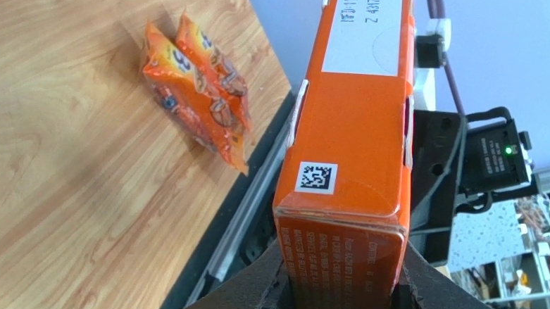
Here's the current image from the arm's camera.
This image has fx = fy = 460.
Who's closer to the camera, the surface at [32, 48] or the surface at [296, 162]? The surface at [296, 162].
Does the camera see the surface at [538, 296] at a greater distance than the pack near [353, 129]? Yes.
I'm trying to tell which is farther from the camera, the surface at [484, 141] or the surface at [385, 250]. The surface at [484, 141].
